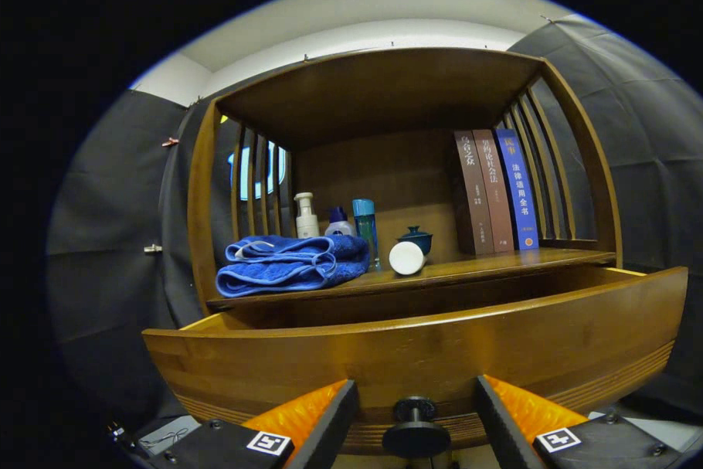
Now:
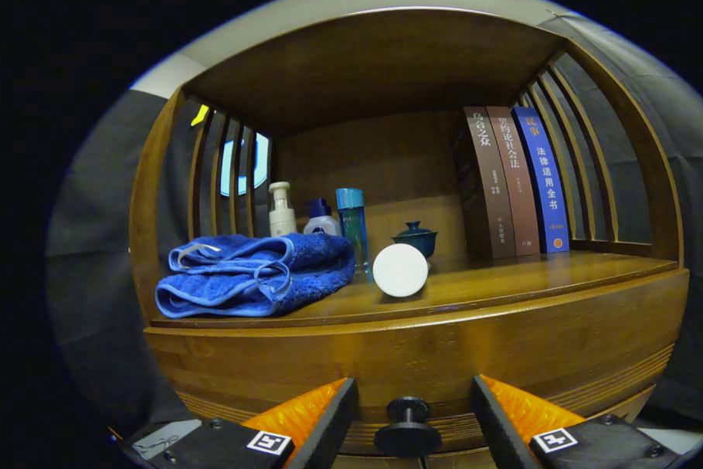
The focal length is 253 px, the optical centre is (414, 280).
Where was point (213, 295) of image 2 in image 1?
[274, 277]
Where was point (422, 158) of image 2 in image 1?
[420, 171]
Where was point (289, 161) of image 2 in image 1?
[306, 172]
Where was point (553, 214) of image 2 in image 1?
[524, 219]
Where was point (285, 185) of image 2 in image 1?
[309, 195]
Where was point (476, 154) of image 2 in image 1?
[462, 172]
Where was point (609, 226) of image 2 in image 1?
[568, 227]
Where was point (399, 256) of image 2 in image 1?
[407, 249]
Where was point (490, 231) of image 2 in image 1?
[473, 233]
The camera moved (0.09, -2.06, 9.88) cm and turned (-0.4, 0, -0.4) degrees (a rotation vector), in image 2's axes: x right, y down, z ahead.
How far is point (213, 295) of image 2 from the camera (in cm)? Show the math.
In image 1: (274, 277)
Lens distortion: too large to triangulate
Depth ~ 15.0 cm
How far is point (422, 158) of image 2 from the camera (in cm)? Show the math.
In image 1: (420, 171)
Lens distortion: too large to triangulate
Depth ~ 44.3 cm
